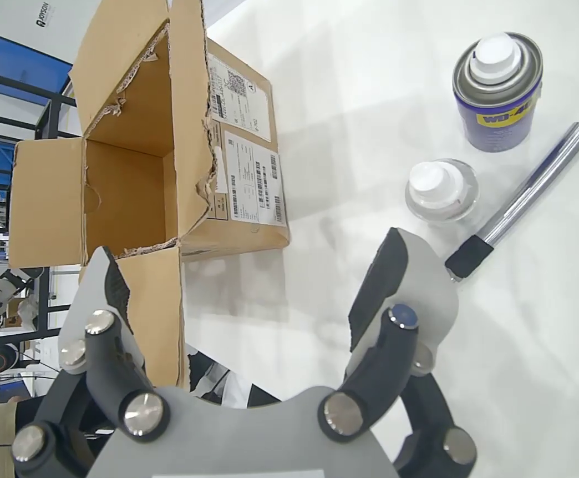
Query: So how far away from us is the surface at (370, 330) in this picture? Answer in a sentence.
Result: The camera is separated from the surface at (370, 330) by 8.2 centimeters.
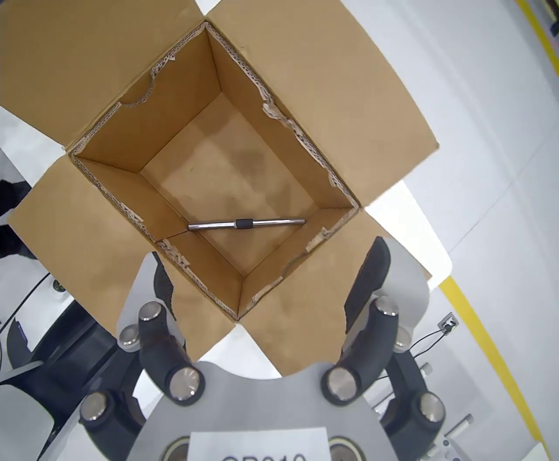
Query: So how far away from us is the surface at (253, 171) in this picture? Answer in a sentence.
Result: The camera is separated from the surface at (253, 171) by 41.0 centimeters.
